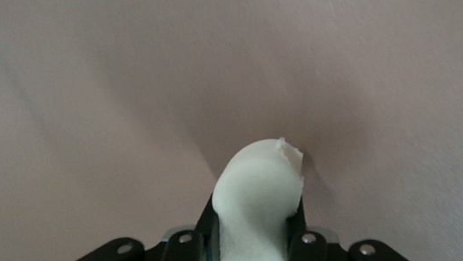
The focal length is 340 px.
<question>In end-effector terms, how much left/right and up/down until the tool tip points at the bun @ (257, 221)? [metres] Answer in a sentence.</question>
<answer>In the wrist camera view, aligning the jaws with the bun @ (257, 221) takes a move of 0.003 m right and 0.017 m up.</answer>
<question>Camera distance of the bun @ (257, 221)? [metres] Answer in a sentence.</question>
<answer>From the lens, the bun @ (257, 221) is about 0.132 m away.</answer>
